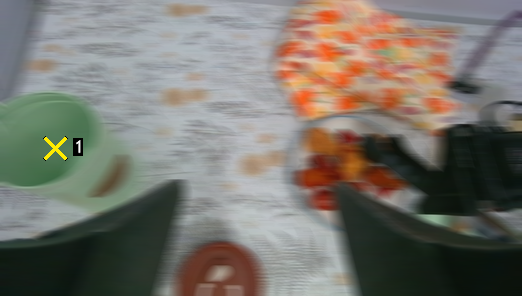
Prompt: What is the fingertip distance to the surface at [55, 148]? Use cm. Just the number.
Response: 33.8

